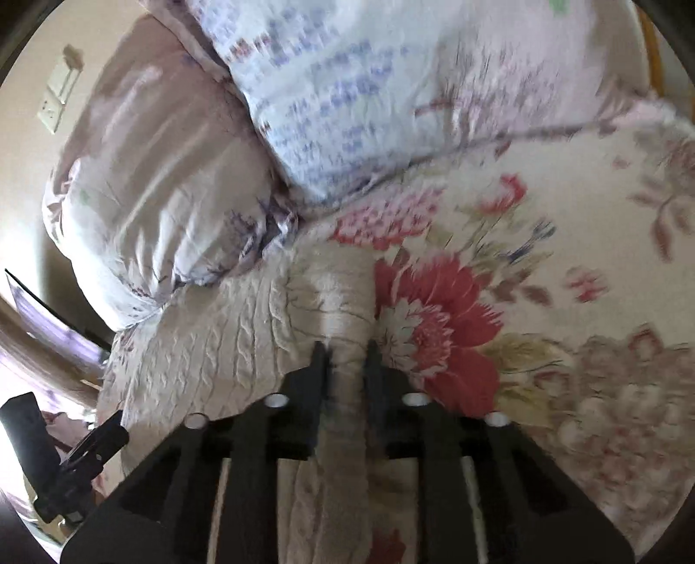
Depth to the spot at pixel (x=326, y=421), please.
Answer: approx. 3.7 inches
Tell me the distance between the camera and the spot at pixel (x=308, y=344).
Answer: approx. 4.9 inches
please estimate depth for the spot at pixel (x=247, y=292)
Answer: approx. 6.8 inches
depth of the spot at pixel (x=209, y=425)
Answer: approx. 2.5 inches
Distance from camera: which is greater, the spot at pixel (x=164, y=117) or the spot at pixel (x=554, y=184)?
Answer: the spot at pixel (x=164, y=117)
